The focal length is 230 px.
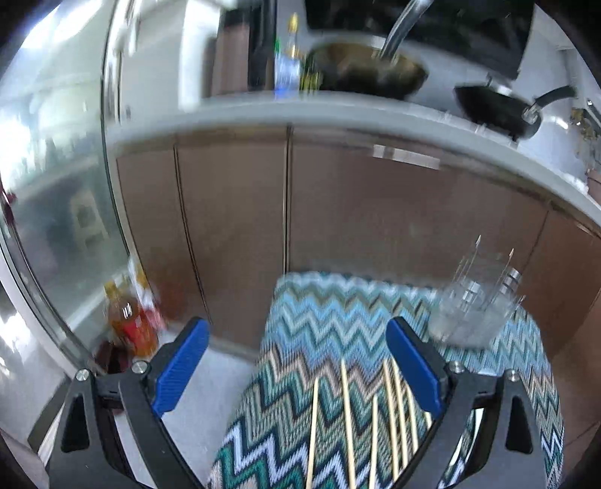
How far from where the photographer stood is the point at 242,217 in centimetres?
47.1

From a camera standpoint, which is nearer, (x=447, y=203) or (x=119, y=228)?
(x=447, y=203)

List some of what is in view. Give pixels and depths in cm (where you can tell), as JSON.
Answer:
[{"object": "zigzag-patterned cloth", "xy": [331, 324], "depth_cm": 36.9}, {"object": "glass door", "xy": [49, 196]}]

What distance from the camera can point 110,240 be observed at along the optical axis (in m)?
0.717

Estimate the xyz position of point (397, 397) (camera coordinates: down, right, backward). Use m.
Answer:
(0.197, 0.136, -0.249)

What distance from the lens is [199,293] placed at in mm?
652

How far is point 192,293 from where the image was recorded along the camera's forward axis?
2.183ft

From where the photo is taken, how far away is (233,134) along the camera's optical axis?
1.247 feet

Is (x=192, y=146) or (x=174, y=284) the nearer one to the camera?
(x=192, y=146)

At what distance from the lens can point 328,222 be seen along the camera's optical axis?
42.8 centimetres

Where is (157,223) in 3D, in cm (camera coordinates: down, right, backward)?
(-8.2, -38.6, -55.0)

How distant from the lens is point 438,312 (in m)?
0.325

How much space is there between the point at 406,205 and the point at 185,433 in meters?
0.887

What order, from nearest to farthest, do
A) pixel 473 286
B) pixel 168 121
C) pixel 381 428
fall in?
pixel 381 428
pixel 473 286
pixel 168 121

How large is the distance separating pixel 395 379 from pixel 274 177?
15.45 inches

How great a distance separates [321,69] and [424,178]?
15.83 inches

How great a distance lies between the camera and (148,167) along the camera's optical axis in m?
0.464

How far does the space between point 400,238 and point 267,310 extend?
384mm
